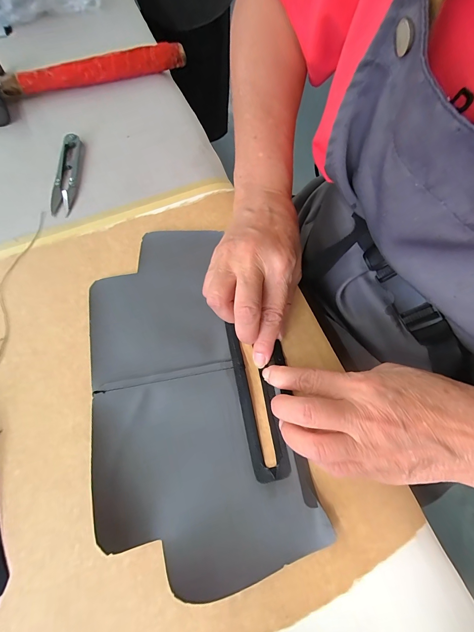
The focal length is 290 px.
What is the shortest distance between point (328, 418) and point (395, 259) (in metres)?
0.118

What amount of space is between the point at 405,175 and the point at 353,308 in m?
0.142

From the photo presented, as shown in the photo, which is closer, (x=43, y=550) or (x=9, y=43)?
(x=43, y=550)

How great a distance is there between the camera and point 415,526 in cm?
22.0

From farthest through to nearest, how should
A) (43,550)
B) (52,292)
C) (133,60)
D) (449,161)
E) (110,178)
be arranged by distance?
1. (133,60)
2. (110,178)
3. (52,292)
4. (43,550)
5. (449,161)

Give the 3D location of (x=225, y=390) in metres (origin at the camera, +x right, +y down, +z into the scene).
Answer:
(-0.010, 0.064, 0.246)

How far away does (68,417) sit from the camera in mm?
235

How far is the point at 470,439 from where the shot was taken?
0.580 ft

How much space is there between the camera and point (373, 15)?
185 mm

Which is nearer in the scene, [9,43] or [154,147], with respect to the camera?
[154,147]

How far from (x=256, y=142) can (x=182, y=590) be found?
35.3cm

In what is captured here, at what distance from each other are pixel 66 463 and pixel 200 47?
3.966ft

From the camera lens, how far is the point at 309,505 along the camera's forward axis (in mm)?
221

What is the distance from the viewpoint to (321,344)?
0.268 m

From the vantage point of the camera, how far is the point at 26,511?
0.213 meters

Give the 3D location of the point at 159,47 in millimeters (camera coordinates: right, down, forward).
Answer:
(-97, -334, 358)

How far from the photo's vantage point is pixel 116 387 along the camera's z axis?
24.2 cm

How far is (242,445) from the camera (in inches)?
9.20

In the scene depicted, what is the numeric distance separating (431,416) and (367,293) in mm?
122

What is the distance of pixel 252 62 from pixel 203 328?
25.0 cm

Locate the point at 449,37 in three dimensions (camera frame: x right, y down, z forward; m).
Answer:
(0.109, -0.143, 0.148)

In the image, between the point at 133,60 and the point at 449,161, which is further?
the point at 133,60

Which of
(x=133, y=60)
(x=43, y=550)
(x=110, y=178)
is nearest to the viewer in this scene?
(x=43, y=550)
